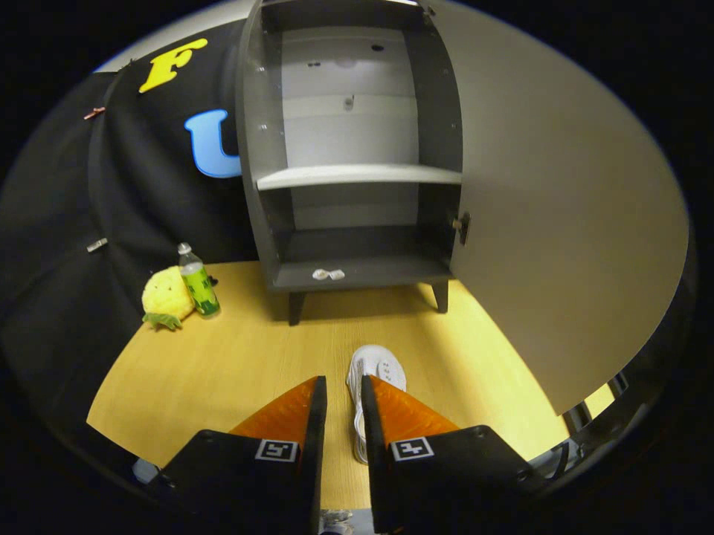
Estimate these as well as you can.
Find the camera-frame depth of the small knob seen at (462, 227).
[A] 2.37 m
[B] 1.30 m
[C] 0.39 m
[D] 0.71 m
C
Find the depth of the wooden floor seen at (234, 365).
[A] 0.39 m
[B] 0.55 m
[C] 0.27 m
A
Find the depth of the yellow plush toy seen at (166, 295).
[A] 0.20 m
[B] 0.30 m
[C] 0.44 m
C
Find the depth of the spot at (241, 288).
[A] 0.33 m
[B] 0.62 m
B
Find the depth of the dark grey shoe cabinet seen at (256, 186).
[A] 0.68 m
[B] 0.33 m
B
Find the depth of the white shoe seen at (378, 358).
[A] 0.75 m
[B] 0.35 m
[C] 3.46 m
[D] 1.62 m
B
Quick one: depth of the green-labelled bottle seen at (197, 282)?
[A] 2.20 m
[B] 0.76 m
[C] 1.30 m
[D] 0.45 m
D
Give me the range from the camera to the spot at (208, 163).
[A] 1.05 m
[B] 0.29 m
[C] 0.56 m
C
